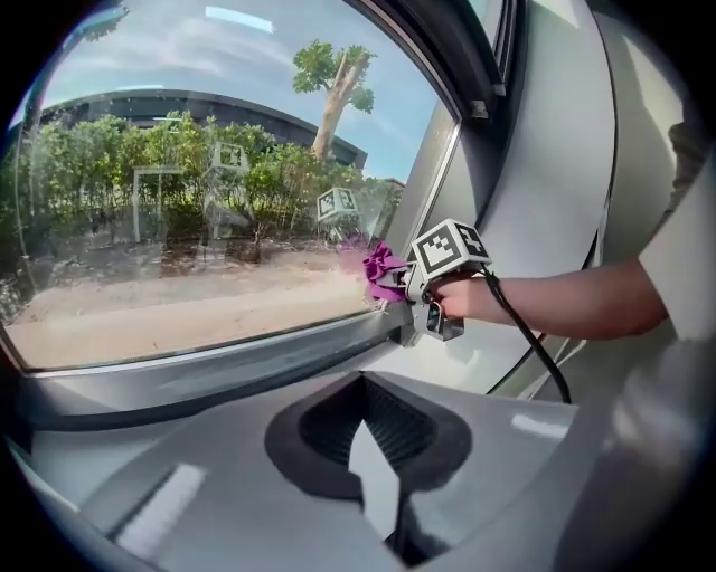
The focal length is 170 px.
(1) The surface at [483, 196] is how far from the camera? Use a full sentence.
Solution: The surface at [483, 196] sits 31cm from the camera.
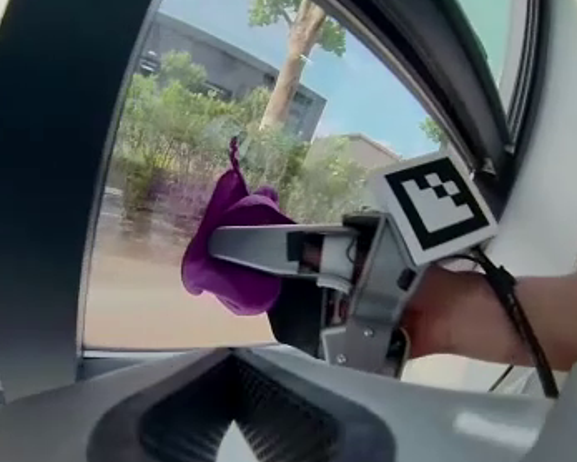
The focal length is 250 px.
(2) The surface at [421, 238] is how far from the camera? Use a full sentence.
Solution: The surface at [421, 238] sits 14cm from the camera.
